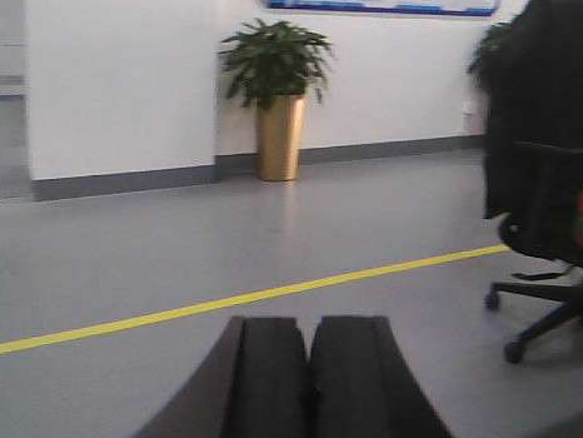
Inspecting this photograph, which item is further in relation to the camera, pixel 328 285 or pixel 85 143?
pixel 85 143

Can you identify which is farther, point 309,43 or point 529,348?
point 309,43

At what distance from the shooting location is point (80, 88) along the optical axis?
3084 millimetres

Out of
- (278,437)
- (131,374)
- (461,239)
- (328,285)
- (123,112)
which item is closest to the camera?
(278,437)

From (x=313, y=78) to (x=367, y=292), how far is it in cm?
169.8

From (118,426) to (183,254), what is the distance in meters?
1.08

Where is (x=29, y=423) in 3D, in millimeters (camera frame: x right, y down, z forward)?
(-657, 512, 1591)

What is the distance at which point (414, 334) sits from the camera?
2064 mm

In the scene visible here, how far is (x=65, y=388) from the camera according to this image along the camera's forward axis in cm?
172.3

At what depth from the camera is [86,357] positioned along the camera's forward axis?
6.103ft

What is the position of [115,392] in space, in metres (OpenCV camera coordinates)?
(-0.475, 0.468, 1.706)

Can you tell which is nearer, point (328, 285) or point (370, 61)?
point (328, 285)

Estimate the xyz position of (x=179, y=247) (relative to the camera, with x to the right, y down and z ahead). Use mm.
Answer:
(-486, 123, 2687)

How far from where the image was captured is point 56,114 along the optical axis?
10.253 feet

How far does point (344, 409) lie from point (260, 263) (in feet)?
8.18

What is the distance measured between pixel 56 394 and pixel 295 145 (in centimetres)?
233.2

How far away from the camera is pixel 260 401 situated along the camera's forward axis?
3.57 inches

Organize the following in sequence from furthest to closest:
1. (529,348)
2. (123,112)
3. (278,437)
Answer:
(123,112)
(529,348)
(278,437)

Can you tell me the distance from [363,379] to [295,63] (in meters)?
3.47

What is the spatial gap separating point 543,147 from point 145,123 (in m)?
2.31

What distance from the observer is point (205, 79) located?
3.41m

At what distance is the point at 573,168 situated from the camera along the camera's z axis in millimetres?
1646

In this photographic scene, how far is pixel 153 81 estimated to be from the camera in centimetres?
329.2
